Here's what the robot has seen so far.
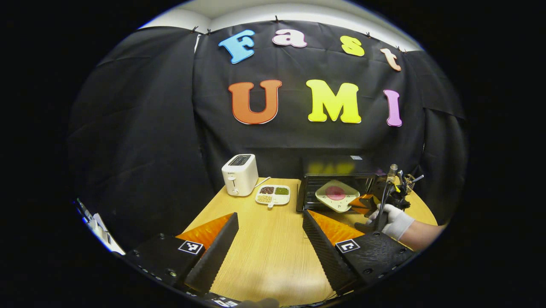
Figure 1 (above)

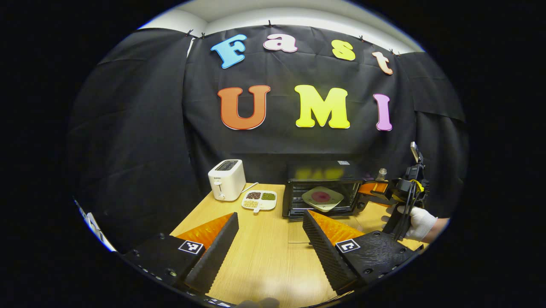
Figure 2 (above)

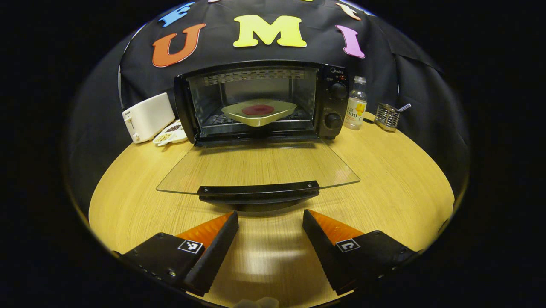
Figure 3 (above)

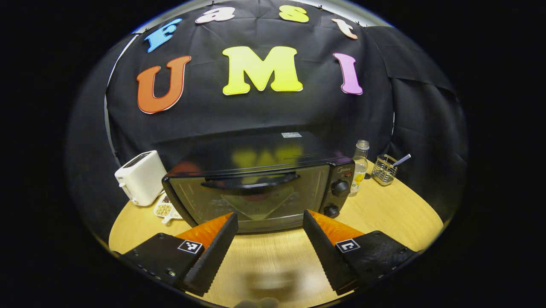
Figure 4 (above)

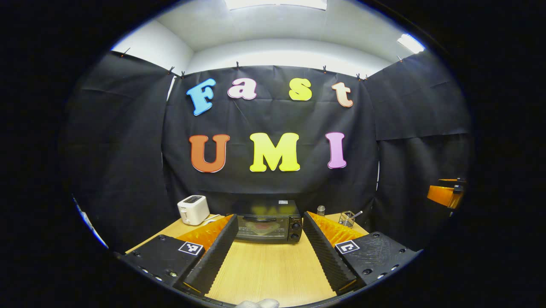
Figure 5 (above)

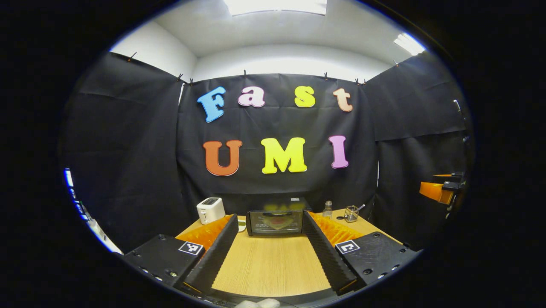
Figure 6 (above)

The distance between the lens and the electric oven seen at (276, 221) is 62 centimeters.
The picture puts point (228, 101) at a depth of 104 centimeters.
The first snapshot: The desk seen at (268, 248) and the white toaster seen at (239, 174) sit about 35 centimeters from each other.
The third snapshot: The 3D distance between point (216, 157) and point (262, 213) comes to 17 centimeters.
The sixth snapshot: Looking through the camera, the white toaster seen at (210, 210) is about 70 centimeters away.
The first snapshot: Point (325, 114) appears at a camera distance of 72 centimeters.
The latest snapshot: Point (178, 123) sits 92 centimeters from the camera.
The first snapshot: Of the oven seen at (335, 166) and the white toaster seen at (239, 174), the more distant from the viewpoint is the white toaster.
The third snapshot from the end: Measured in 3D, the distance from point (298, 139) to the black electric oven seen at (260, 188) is 18 centimeters.
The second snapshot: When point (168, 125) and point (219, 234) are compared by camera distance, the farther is point (168, 125).
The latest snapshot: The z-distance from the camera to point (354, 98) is 106 centimeters.
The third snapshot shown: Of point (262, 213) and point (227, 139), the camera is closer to point (262, 213).
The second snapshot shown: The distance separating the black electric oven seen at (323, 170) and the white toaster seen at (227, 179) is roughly 40 centimeters.
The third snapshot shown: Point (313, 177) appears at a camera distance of 21 centimeters.
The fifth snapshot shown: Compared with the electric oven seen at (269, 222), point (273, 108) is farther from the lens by 46 centimeters.
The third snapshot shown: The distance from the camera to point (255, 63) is 18 centimeters.
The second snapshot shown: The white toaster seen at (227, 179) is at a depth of 55 centimeters.
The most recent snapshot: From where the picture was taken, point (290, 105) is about 107 centimeters away.
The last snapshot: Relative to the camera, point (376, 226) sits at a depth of 86 centimeters.
